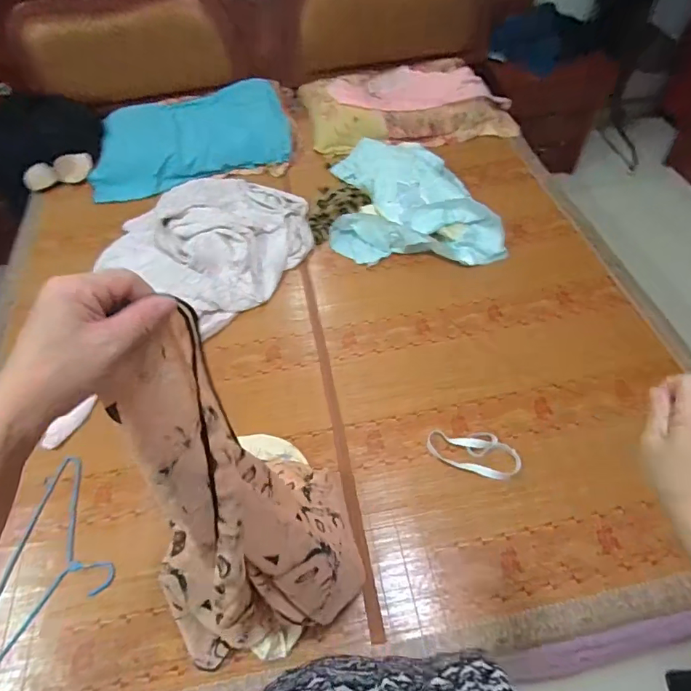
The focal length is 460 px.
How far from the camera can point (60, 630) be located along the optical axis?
0.854m

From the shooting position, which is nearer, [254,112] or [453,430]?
[453,430]

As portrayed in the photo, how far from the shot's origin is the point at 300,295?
1.320 m

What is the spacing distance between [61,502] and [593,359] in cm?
128.0

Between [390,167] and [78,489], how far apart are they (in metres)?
1.176

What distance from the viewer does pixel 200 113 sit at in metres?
1.700

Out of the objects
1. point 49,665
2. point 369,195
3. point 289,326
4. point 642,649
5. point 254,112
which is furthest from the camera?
point 254,112

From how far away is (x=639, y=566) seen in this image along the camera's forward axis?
866 millimetres

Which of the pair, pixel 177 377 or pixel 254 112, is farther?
pixel 254 112

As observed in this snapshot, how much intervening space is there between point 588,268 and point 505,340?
32.2 cm

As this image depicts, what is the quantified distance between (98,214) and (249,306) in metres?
0.731

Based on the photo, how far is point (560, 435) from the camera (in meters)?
1.041

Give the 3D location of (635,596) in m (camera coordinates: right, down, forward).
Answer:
(0.539, 0.467, 0.862)

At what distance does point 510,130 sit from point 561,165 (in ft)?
1.881

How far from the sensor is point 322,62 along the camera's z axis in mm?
2143

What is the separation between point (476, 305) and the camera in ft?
4.009

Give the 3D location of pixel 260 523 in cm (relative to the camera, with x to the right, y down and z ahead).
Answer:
(-9.9, 20.6, 53.7)

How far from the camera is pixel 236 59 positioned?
1.866 metres

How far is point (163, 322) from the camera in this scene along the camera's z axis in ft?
1.095

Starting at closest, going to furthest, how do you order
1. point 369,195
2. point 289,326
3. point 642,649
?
point 642,649 < point 289,326 < point 369,195

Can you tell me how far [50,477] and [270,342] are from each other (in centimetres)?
57.8

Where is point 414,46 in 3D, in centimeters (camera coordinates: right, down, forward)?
(31.5, -136.9, 212.5)

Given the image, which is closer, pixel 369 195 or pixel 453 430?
pixel 453 430
